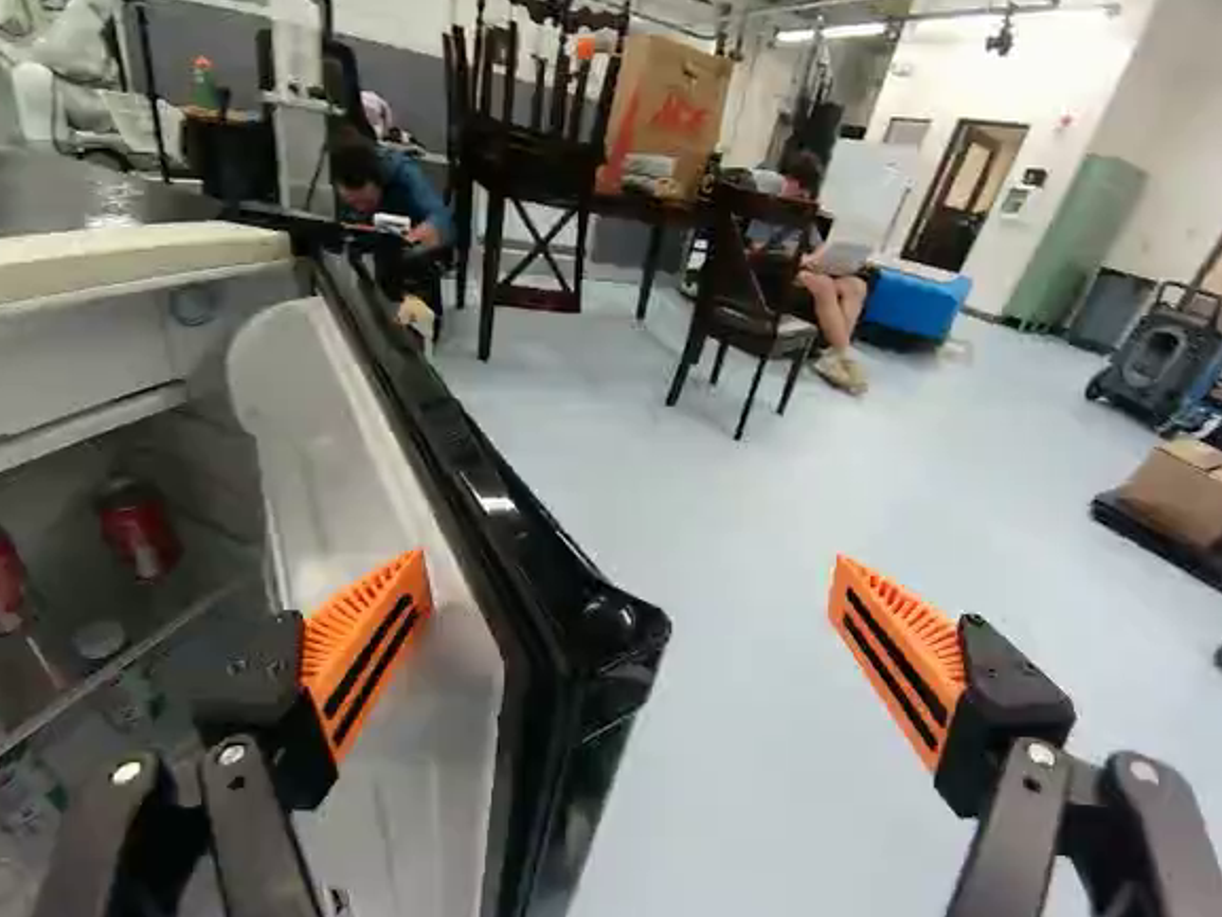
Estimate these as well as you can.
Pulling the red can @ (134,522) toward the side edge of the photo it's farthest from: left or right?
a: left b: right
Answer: b
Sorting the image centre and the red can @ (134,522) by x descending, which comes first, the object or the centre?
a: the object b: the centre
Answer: b
